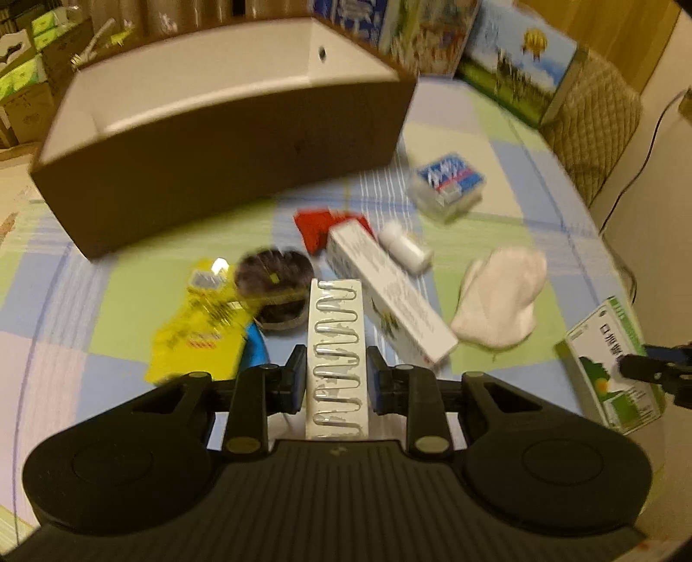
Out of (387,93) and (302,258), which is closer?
(302,258)

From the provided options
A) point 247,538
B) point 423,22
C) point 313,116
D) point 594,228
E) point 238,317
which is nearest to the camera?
point 247,538

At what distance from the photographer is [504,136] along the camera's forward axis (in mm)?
453

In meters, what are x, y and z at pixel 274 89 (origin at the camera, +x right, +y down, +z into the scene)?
(-0.047, -0.137, 0.209)

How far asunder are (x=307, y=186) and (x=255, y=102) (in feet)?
0.41

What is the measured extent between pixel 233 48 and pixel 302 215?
0.965ft

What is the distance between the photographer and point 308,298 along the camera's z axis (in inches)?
8.59

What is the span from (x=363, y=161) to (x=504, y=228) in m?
0.18

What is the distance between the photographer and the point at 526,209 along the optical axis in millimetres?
361

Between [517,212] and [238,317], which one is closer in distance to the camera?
[238,317]

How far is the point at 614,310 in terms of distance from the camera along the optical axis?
19.0cm

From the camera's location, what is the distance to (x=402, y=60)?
0.47m

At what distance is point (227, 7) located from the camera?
39.73 inches

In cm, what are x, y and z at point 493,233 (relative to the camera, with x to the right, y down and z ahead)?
(17.2, -4.5, 32.7)

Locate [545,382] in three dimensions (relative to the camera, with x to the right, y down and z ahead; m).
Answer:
(0.188, 0.098, 0.237)

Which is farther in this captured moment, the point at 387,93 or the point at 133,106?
the point at 133,106

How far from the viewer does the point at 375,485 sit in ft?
0.16

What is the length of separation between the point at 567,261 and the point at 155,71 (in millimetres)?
589

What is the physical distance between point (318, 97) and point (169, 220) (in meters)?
0.17

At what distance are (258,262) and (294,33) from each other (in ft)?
1.23

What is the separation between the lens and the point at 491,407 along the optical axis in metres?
0.07

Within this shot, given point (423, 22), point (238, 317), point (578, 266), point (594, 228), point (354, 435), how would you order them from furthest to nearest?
point (423, 22)
point (594, 228)
point (578, 266)
point (238, 317)
point (354, 435)

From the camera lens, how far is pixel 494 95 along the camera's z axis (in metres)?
0.51
